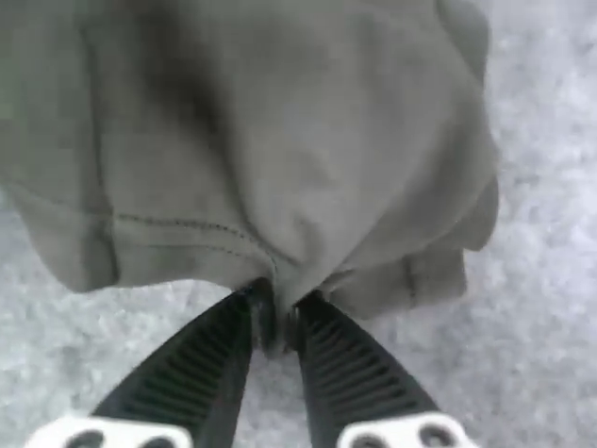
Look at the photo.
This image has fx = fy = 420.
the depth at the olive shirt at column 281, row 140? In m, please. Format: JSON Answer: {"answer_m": 0.111}
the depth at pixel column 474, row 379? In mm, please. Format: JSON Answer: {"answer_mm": 139}
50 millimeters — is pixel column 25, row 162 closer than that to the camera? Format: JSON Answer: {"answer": false}
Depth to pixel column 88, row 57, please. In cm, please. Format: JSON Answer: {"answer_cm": 10.6}
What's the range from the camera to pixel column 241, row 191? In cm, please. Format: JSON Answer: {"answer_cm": 11.3}
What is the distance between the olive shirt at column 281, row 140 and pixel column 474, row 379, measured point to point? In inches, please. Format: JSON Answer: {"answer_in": 3.9}
